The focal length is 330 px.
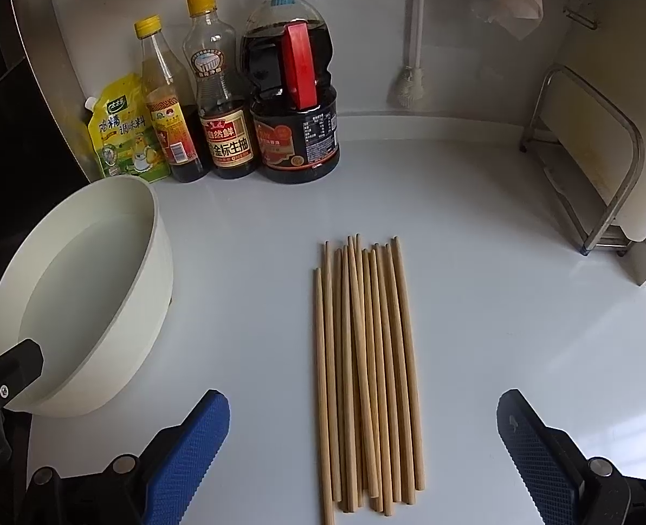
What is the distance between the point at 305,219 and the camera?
36.9 cm

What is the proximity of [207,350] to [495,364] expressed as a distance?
256mm

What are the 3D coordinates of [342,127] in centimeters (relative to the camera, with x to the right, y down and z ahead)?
(2.3, -19.4, 44.8)

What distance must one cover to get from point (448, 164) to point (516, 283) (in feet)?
0.643

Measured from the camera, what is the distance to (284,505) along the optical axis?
198 millimetres

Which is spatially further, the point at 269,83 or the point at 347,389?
the point at 269,83

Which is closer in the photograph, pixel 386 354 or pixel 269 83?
pixel 386 354

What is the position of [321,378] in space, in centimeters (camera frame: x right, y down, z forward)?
(-0.2, 9.2, 25.3)

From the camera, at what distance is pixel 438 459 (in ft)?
0.678

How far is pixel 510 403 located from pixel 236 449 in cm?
21.8

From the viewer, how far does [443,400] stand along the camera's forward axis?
0.235 meters

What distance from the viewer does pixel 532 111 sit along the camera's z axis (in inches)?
15.59

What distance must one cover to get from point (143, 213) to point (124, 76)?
22.4 centimetres

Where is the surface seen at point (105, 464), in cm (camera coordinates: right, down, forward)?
(-21.4, 17.6, 22.1)

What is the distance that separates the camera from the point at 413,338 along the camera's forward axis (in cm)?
27.1

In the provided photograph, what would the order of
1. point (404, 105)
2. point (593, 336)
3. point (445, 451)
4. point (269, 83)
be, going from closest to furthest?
point (445, 451) < point (593, 336) < point (269, 83) < point (404, 105)

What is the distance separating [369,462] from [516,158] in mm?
454

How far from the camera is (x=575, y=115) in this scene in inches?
11.55

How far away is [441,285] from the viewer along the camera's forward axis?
0.300m

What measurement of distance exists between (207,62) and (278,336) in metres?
0.300

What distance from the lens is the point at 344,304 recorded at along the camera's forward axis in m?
0.288

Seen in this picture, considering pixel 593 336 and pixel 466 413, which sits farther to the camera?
pixel 593 336

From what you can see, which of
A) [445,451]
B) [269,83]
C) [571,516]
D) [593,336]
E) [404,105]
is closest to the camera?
[571,516]
